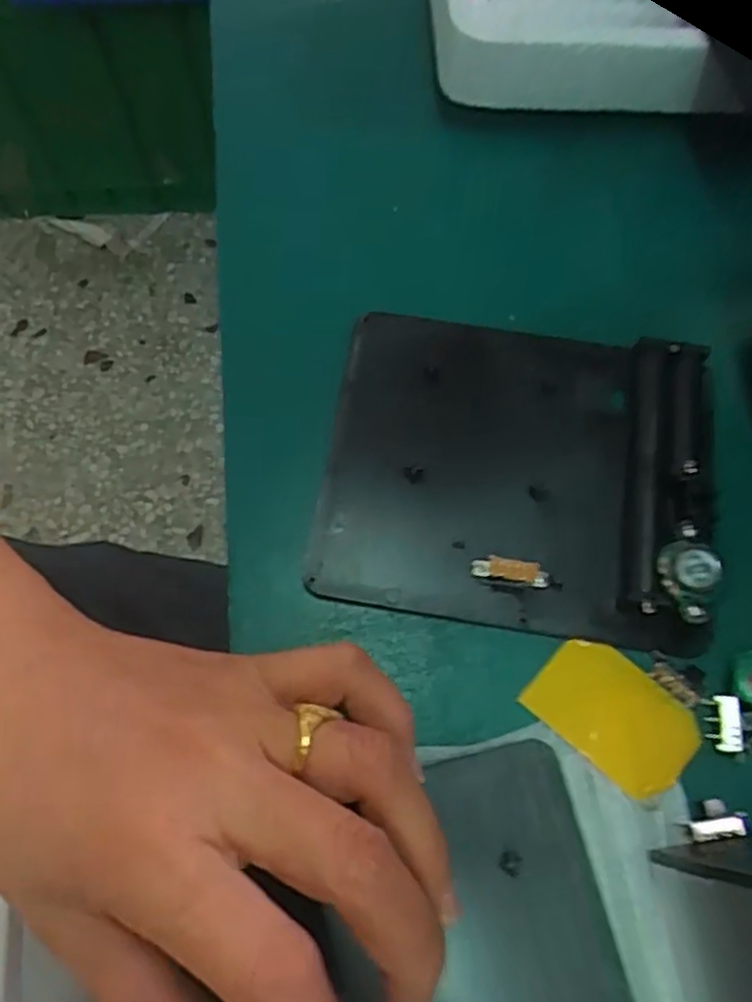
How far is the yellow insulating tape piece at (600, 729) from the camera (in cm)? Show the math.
Endpoints: (548, 660), (681, 774)
True span ≈ 5.4 cm
Apparent span = √((681 - 548)² + (774 - 660)²) = 175 px
Focal length ≈ 740 px
Distance from the camera = focal length · true span / apparent span = 740 · 5.4 / 175 = 22.8 cm
